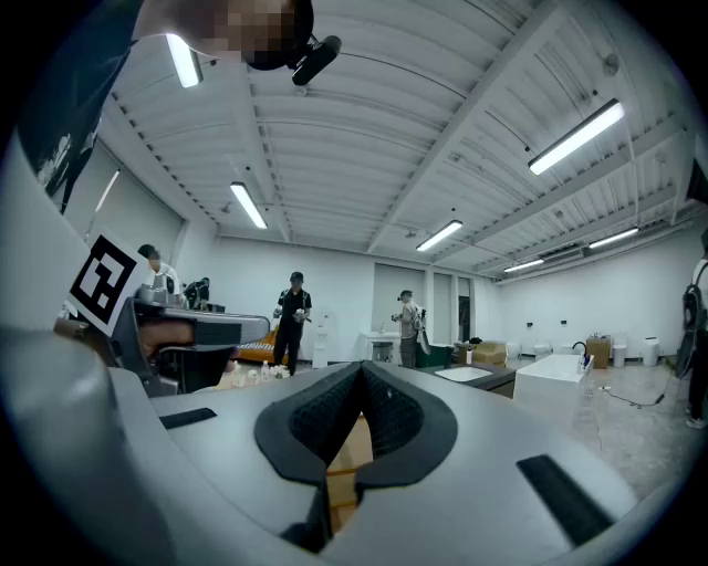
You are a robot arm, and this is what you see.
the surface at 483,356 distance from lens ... 293 centimeters.
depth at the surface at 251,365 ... 251 centimeters.
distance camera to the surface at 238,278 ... 328 centimeters.
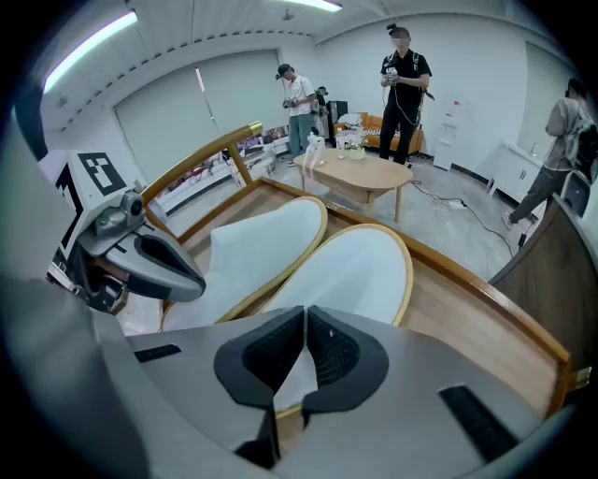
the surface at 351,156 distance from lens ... 95 centimeters.
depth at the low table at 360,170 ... 80 centimeters.
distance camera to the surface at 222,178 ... 276 centimeters.
